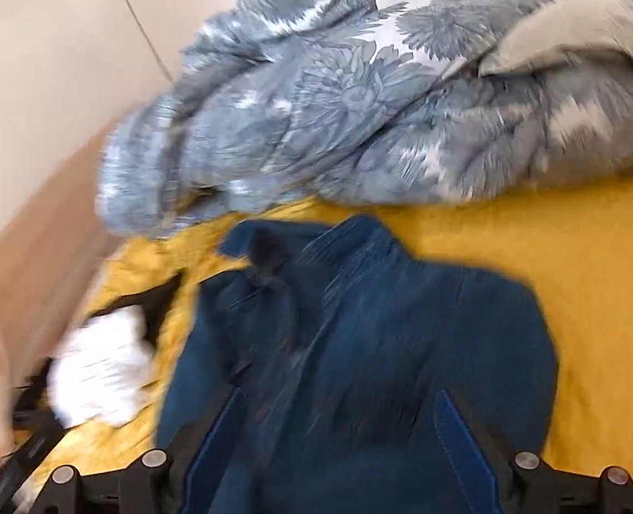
Query: Does the spot at pixel column 506, row 223 or the spot at pixel column 538, row 294 sit farther from the camera?
Result: spot at pixel column 506, row 223
Query: Does the spot at pixel column 286, row 325 or the spot at pixel column 426, row 362 sit farther from the camera?
Result: spot at pixel column 286, row 325
Query: Does the spot at pixel column 302, row 476 or the spot at pixel column 127, row 231 sit farther from the camera?
Result: spot at pixel column 127, row 231
Query: Can you tell if the spot at pixel column 309, row 246 is more than 86 cm away from the camera? (yes/no)
Result: No
Query: Q: distance between the spot at pixel column 302, row 476 and the spot at pixel column 127, row 231? Answer in cm.
Result: 51.7
